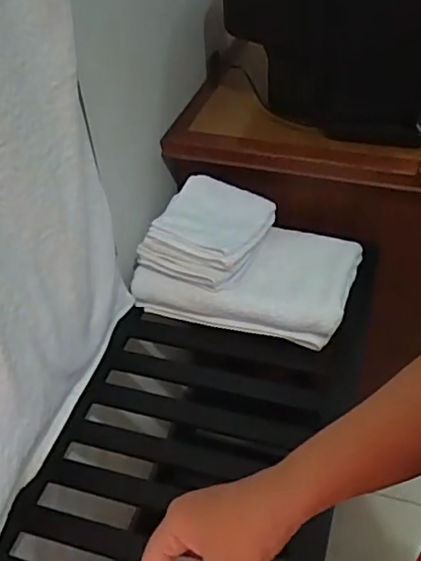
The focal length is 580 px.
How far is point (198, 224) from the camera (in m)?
0.90
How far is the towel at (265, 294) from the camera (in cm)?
97.2
